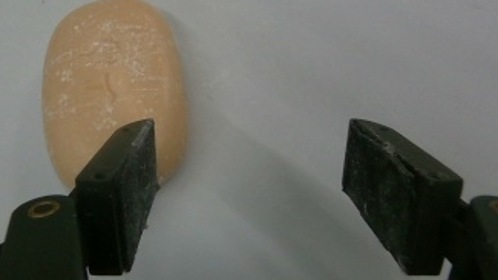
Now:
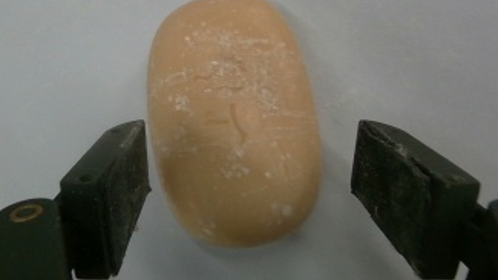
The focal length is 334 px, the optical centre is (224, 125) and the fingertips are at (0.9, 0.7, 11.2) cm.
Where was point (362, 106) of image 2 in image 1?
[232, 85]
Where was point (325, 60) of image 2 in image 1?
[202, 51]
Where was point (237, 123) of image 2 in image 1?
[110, 87]
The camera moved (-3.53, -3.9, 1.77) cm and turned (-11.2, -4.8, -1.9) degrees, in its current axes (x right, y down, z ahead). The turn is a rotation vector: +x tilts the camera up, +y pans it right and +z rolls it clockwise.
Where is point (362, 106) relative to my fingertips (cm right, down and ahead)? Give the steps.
Match in image 1: (232, 85)
Lens distortion: small
With the camera's turn undone = (232, 85) rotated by (11.2, 4.8, 1.9) degrees = (264, 17)
Disparity in x = 264 − 362 = -98 px
Pixels from centre = 264 − 224 = 40 px
Depth = (focal length × move right − pixels from centre × move ahead) ÷ disparity = (334 × (-3.53) − 40 × 1.77) ÷ (-98) = (-1179.02 − 70.8) ÷ (-98) = -1249.82 ÷ (-98) = 12.8 cm
Right of the camera = (x − centre x) × depth ÷ focal length = (362 − 224) × 12.8 ÷ 334 = 5.3 cm
Down from the camera = (y − centre y) × depth ÷ focal length = (106 − 125) × 12.8 ÷ 334 = -0.7 cm
Offset = (right, down, depth) − fingertips = (5.3, -0.7, 12.8) − (0.9, 0.7, 11.2) = (4.4, -1.4, 1.6) cm
Between the fingers? no
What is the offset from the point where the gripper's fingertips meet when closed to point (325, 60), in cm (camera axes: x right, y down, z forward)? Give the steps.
Match in image 1: (202, 51)
Lens distortion: small
With the camera's turn undone = (202, 51) rotated by (11.2, 4.8, 1.9) degrees = (233, -22)
Disparity in x = 233 − 325 = -92 px
Pixels from centre = 233 − 224 = 9 px
Depth = (focal length × move right − pixels from centre × move ahead) ÷ disparity = (334 × (-3.53) − 9 × 1.77) ÷ (-92) = (-1179.02 − 15.93) ÷ (-92) = -1194.95 ÷ (-92) = 13.0 cm
Right of the camera = (x − centre x) × depth ÷ focal length = (325 − 224) × 13.0 ÷ 334 = 3.9 cm
Down from the camera = (y − centre y) × depth ÷ focal length = (60 − 125) × 13.0 ÷ 334 = -2.5 cm
Offset = (right, down, depth) − fingertips = (3.9, -2.5, 13.0) − (0.9, 0.7, 11.2) = (3.0, -3.2, 1.8) cm
Between the fingers? no
